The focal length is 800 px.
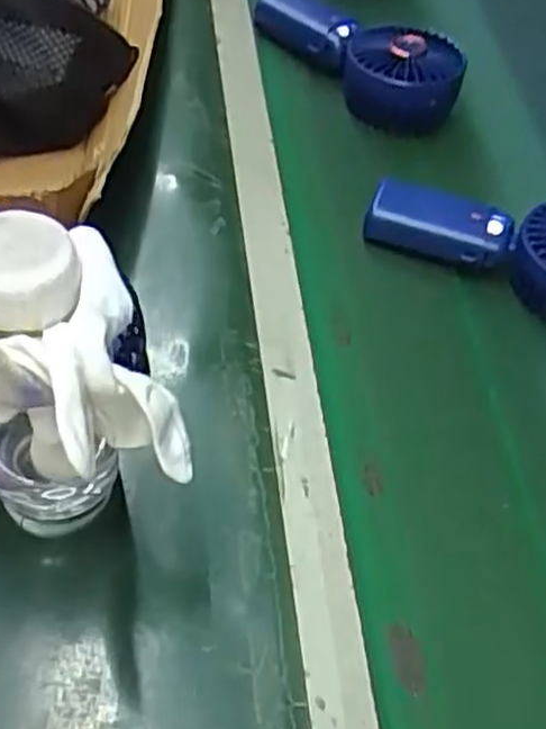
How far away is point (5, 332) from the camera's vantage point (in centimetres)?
28.6

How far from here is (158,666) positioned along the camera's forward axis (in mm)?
343

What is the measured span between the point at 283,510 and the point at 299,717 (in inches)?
4.21

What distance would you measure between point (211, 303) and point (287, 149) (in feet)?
0.909

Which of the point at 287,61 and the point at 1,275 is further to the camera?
the point at 287,61

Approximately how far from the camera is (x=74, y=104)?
0.524m

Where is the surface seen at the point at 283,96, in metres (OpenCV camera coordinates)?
(0.007, -0.219, 0.711)

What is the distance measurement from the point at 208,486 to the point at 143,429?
9.7cm

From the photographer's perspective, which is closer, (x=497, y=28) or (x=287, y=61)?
(x=287, y=61)

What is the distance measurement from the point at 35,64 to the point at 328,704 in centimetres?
41.1

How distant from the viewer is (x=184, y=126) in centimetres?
59.7

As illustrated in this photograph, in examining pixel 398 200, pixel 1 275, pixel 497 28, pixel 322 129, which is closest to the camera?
pixel 1 275

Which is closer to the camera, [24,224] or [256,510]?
[24,224]

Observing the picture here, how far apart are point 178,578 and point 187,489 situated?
0.048 m

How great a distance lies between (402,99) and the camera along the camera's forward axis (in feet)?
2.077

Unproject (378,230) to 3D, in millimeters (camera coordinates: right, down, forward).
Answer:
(69, -86, 554)

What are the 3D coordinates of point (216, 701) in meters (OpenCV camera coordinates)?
(-0.025, 0.147, 0.333)

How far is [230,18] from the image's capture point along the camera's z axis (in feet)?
2.416

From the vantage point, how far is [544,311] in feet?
1.712

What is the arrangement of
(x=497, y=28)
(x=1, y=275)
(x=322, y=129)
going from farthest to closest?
(x=497, y=28) > (x=322, y=129) > (x=1, y=275)

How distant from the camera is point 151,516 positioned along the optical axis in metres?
0.388

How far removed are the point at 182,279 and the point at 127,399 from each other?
20.8 centimetres

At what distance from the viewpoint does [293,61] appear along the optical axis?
2.283ft
